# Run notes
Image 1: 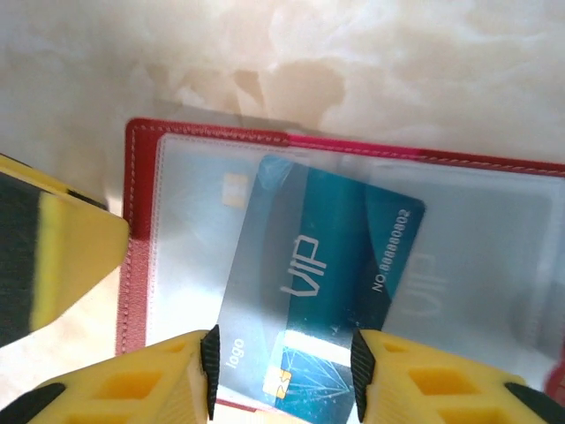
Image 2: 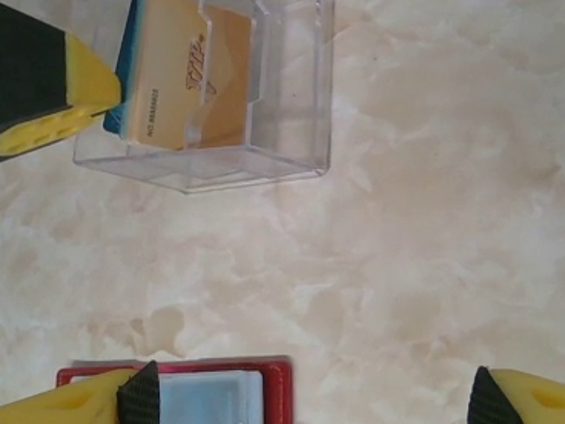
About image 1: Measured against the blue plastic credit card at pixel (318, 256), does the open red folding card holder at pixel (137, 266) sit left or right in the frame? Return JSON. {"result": "left"}
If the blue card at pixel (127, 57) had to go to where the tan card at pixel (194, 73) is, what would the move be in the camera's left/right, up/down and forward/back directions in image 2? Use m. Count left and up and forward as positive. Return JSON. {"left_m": -0.033, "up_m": -0.007, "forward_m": 0.004}
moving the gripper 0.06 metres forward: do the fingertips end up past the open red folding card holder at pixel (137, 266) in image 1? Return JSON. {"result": true}
